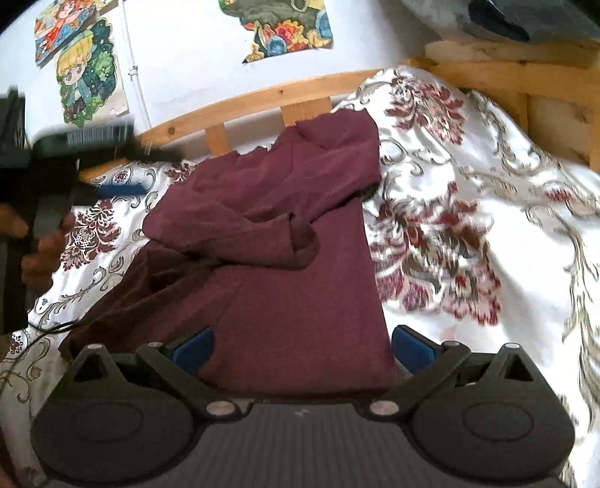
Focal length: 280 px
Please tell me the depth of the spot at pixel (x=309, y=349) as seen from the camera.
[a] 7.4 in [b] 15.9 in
a
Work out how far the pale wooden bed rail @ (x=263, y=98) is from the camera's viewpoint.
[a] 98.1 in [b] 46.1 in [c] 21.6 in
c
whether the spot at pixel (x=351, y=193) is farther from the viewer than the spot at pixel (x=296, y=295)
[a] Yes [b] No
a
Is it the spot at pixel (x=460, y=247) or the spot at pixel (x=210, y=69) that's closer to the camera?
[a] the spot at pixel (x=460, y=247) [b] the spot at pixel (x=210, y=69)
a
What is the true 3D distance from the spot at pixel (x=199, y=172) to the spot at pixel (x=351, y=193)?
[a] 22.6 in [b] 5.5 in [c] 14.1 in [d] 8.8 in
c
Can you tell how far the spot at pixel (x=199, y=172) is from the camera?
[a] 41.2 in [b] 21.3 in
b
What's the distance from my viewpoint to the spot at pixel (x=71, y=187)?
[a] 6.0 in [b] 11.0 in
a
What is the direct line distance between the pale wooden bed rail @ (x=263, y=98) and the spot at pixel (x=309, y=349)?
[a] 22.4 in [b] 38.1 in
a
